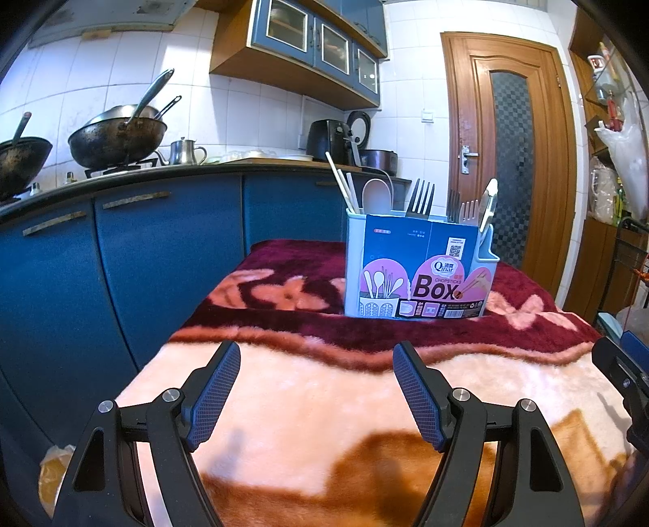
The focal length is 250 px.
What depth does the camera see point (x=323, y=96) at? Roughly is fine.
Roughly 127 centimeters from the viewpoint.
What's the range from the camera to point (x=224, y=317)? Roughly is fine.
That's 27 centimeters.
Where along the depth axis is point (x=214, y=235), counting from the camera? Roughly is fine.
It's 58 centimeters away.
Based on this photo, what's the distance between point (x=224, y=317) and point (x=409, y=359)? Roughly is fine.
Best guess: 22 centimeters.
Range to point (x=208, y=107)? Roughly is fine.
86 centimeters from the camera.
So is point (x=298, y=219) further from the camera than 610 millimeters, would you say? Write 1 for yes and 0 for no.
1
